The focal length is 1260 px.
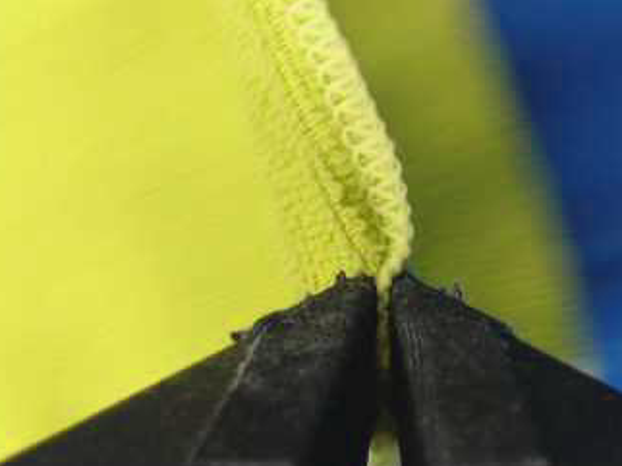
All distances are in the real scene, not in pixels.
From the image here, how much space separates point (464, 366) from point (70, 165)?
158mm

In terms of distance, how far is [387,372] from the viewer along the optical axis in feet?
0.474

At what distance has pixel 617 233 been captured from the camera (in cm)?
25.5

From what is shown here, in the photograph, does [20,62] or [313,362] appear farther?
[20,62]

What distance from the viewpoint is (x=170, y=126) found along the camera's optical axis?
255 millimetres

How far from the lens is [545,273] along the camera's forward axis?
0.829 ft

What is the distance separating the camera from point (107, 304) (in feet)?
0.820

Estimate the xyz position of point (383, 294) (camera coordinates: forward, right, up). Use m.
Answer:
(0.145, 0.008, -0.007)

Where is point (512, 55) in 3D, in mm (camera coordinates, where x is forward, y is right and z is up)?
(263, 42, 37)

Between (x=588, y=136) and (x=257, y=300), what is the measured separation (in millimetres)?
77

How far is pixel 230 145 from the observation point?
0.829ft

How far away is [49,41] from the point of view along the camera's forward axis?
0.262 meters

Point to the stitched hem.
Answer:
(352, 169)

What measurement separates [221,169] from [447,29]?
5.6 centimetres

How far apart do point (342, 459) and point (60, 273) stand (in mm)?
142

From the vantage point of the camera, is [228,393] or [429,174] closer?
[228,393]

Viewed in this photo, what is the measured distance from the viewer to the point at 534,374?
0.359 ft
